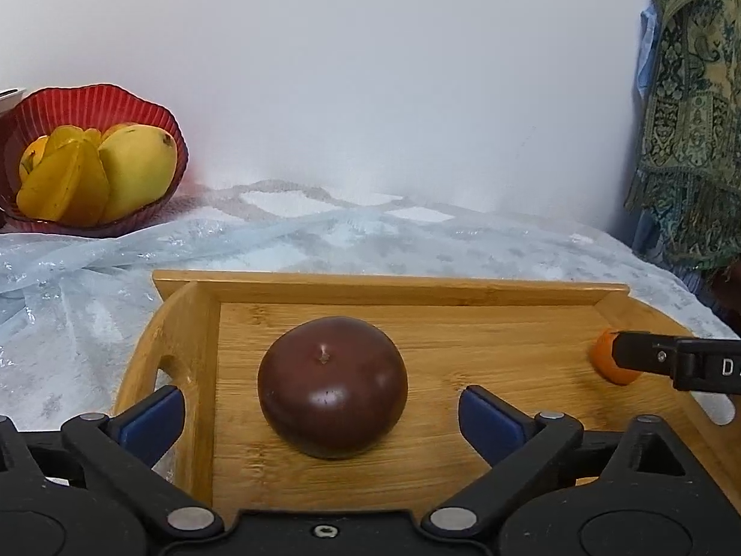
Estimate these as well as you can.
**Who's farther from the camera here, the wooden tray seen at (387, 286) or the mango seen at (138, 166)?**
The mango

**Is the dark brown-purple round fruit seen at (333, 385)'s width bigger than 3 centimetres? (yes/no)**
Yes

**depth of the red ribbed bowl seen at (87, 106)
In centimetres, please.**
43.9 centimetres

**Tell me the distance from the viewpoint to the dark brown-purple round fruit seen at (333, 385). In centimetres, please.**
17.6 centimetres

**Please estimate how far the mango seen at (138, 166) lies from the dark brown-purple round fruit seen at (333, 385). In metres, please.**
0.286 metres

